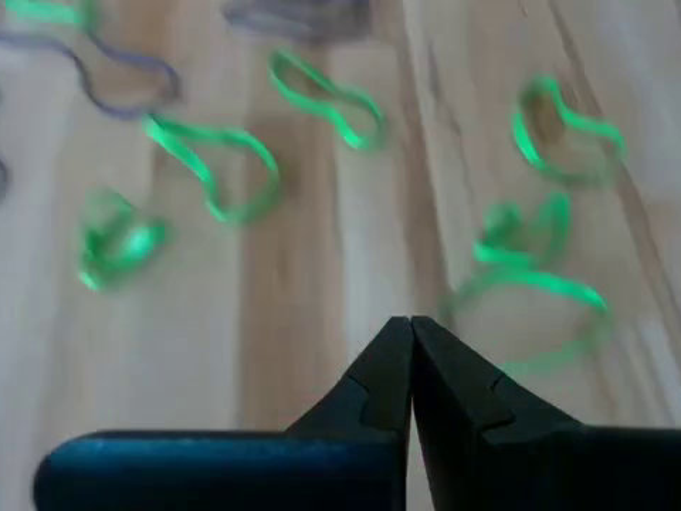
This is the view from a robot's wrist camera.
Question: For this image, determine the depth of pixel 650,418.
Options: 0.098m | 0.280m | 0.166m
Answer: 0.166m

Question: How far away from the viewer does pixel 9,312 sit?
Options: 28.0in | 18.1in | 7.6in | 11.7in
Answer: 7.6in

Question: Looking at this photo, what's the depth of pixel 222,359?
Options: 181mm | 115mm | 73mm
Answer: 181mm

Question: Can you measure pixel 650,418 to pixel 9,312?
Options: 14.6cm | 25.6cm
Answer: 25.6cm

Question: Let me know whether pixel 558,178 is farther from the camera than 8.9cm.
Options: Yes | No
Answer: Yes

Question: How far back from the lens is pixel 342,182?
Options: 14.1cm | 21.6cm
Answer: 21.6cm

